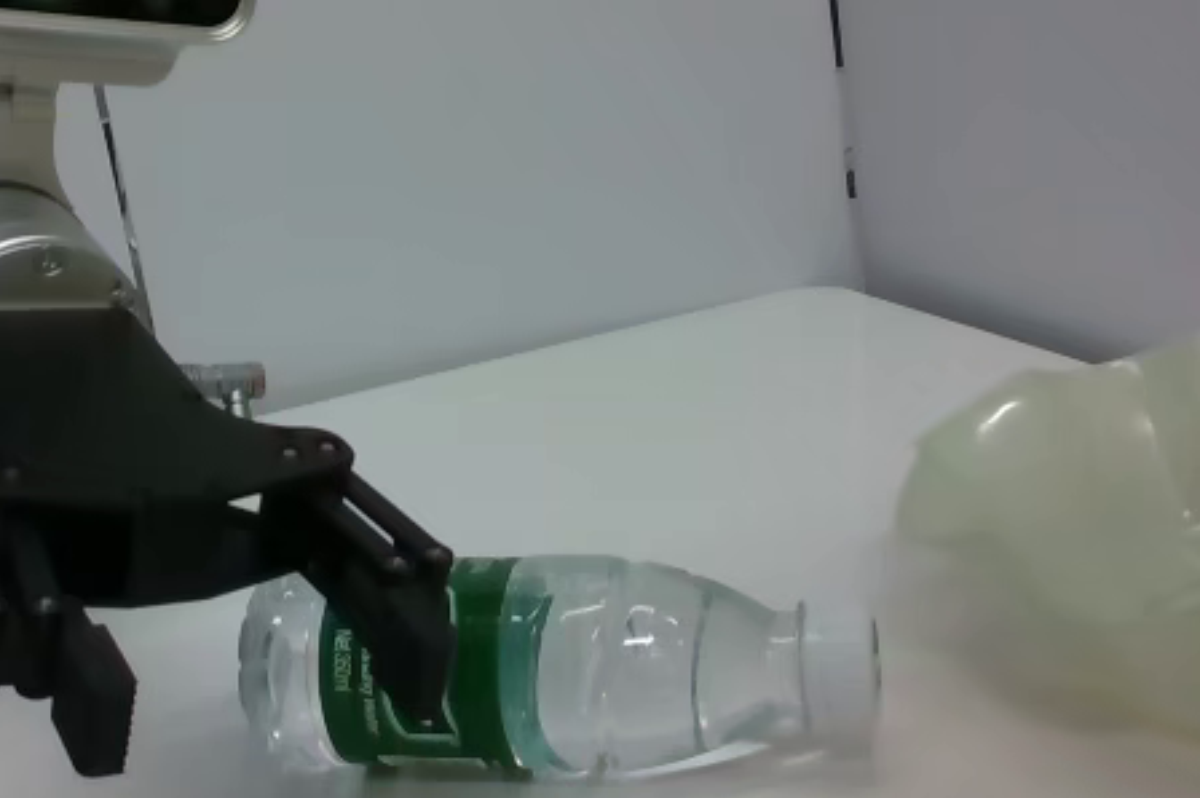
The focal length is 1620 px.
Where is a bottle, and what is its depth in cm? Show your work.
Location: (601, 665)
Endpoints: (242, 666), (877, 666)
Apparent size = 877 − 242 = 635 px
True size ≈ 17.8 cm
Distance = focal length × true size / apparent size = 1620 × 17.8 / 635 = 45.4 cm
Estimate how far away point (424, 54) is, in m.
0.859
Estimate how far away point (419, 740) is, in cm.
45.5
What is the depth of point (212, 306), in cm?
86.8
